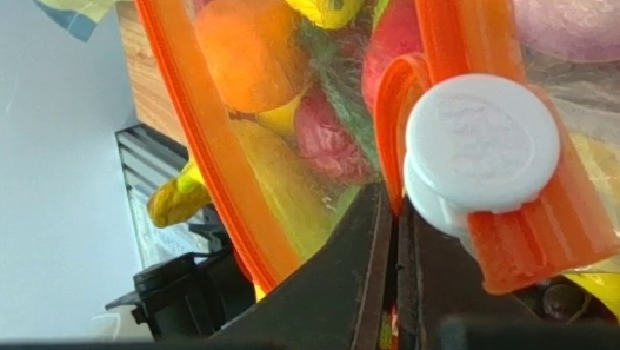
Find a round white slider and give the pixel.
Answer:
[481, 143]

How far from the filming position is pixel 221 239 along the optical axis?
0.784m

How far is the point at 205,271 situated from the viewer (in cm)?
70.5

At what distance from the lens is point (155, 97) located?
33.23 inches

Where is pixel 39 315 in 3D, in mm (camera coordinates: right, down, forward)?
(-324, 167, 977)

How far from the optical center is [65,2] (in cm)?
71.9

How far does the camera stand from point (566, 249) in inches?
4.23

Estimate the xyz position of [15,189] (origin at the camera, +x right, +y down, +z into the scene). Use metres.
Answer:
(-0.329, 0.013, 0.901)

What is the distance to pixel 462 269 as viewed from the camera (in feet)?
0.317

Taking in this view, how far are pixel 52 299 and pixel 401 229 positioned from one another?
0.931 meters

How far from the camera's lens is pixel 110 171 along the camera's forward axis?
964mm

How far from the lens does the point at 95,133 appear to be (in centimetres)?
93.7

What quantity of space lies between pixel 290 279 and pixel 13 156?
855 millimetres
